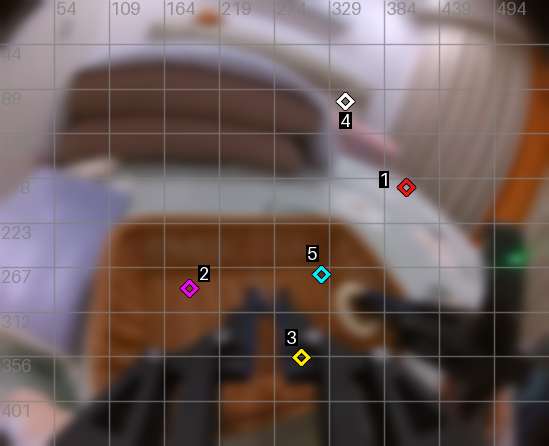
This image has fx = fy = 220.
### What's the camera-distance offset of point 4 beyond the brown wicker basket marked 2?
1.411 m.

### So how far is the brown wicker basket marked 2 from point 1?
1.358 m.

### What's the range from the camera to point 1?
1.168 m.

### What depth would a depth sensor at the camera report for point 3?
0.067 m.

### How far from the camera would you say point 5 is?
0.275 m.

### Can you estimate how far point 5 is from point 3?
0.216 m.

